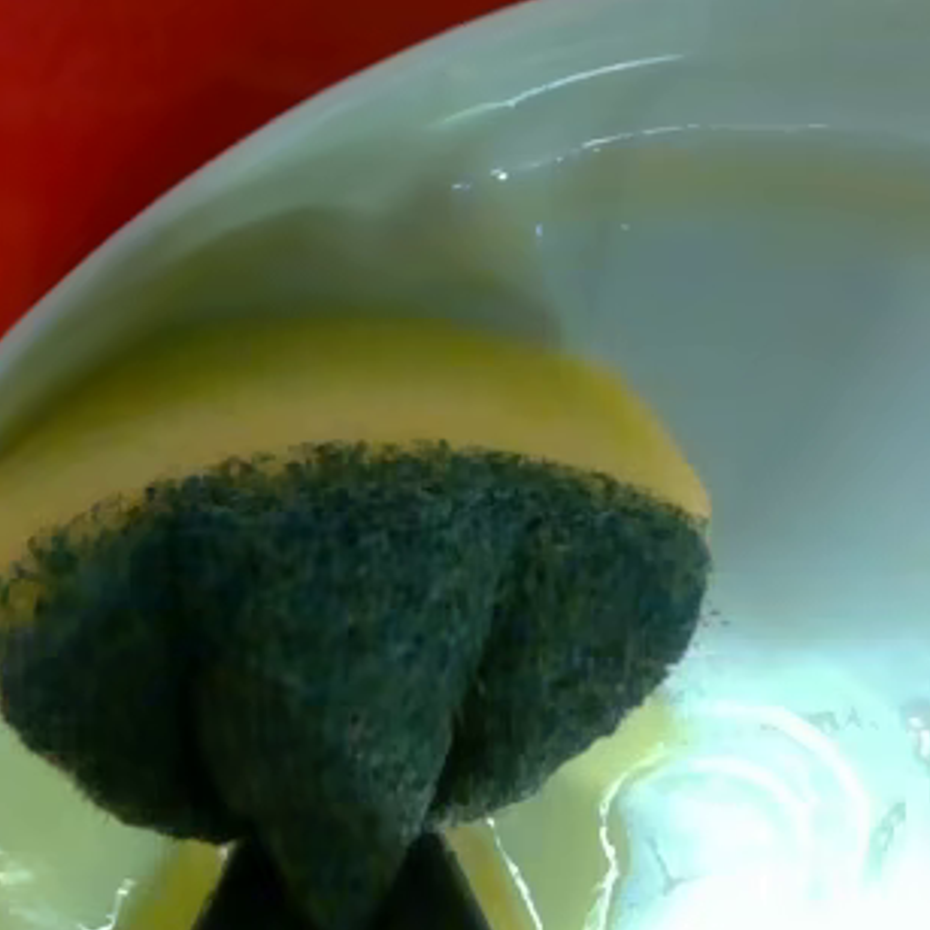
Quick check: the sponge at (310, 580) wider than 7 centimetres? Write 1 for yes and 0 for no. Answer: 0
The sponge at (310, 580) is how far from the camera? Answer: 71 millimetres.
